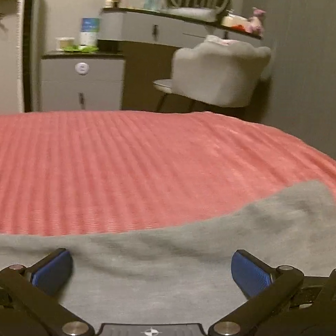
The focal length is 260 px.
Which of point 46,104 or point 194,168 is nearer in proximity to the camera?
point 194,168

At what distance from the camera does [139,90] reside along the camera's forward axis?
1.452m

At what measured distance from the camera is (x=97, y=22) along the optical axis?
1408mm

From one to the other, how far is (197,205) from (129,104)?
1329mm

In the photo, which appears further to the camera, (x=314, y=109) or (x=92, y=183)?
(x=314, y=109)

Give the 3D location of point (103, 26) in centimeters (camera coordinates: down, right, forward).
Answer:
(-81.6, -34.9, 126.8)

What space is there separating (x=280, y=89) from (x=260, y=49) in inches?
12.20

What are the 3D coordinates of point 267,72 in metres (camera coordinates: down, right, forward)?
(-0.598, 0.613, 1.425)

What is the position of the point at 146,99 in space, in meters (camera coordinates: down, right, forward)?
(-0.414, -0.128, 1.488)

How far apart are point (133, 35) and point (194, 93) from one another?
452 mm

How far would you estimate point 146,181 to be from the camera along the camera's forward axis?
0.263 meters

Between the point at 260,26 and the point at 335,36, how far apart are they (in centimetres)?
66.1

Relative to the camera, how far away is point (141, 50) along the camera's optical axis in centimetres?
133.5

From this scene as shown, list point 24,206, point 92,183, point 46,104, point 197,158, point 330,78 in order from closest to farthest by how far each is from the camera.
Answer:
point 24,206
point 92,183
point 197,158
point 330,78
point 46,104

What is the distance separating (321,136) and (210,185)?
106.8 centimetres

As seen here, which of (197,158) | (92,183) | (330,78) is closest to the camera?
(92,183)

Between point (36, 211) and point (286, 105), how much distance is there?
4.562 feet

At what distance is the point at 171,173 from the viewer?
0.281 meters

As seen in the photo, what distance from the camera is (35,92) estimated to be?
1.378 metres

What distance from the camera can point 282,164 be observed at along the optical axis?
33.1cm

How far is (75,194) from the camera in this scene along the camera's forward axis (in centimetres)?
22.9

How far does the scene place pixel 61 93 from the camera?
123.6 centimetres

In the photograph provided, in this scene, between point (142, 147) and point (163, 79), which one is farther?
point (163, 79)
